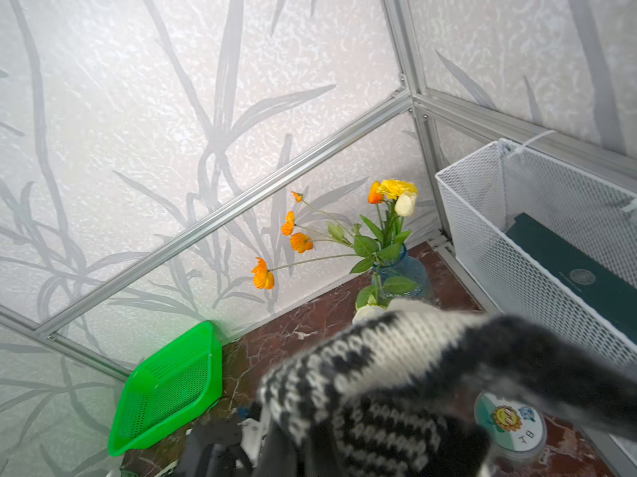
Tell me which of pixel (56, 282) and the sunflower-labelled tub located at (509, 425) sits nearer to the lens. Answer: The sunflower-labelled tub located at (509, 425) is nearer.
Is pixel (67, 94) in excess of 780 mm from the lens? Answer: nope
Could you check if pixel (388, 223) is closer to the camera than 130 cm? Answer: yep
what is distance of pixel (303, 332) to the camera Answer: Depth: 79.1 cm.
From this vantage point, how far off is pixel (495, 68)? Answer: Pixel (495, 68) sits about 38.2 cm away.
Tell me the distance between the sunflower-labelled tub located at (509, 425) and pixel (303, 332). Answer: I'd say 49.9 cm.
